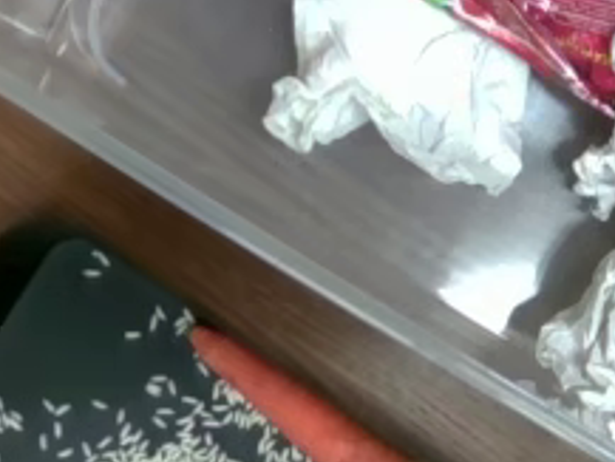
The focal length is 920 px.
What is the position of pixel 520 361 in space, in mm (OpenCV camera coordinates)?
(83, 51, 363)

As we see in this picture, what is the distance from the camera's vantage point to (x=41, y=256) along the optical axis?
37.0 centimetres

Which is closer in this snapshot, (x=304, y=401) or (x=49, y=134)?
(x=304, y=401)

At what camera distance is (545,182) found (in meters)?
0.36

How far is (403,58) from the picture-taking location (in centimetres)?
32.9

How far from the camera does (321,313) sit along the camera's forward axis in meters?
0.37

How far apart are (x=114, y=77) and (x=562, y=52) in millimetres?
169

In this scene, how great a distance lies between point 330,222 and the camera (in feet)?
1.20

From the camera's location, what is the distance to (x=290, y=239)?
14.37 inches

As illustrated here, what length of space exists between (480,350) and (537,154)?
79 mm

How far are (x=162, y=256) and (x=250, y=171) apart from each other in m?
0.05

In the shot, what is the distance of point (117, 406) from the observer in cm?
36.8

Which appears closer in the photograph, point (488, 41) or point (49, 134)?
point (488, 41)

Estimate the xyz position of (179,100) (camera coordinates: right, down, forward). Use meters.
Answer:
(-0.051, -0.051, 0.364)

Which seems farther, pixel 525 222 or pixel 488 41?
pixel 525 222

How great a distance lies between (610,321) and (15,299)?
0.23m

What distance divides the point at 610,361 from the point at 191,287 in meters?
0.16

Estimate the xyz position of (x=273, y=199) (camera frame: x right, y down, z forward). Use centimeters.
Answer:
(-1.4, -1.2, 36.4)

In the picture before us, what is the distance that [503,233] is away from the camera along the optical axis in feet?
1.19

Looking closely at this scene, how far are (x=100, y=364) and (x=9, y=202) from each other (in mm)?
75

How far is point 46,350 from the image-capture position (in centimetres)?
36.9
